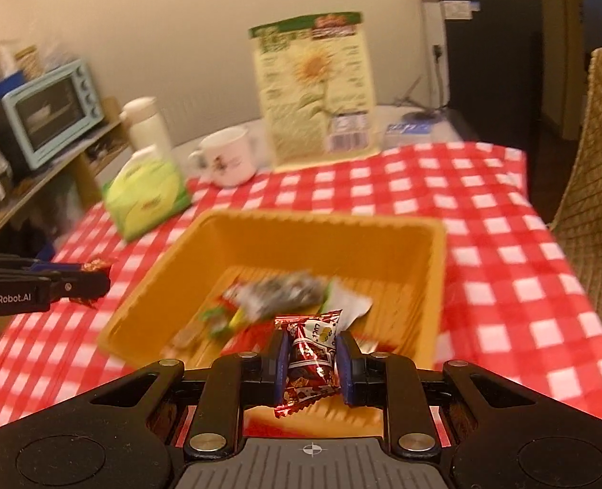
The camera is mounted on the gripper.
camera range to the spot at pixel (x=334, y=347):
130 mm.
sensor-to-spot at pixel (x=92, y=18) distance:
1014 mm.
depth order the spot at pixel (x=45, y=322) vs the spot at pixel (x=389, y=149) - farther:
The spot at pixel (x=389, y=149).
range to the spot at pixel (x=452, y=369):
83 mm.
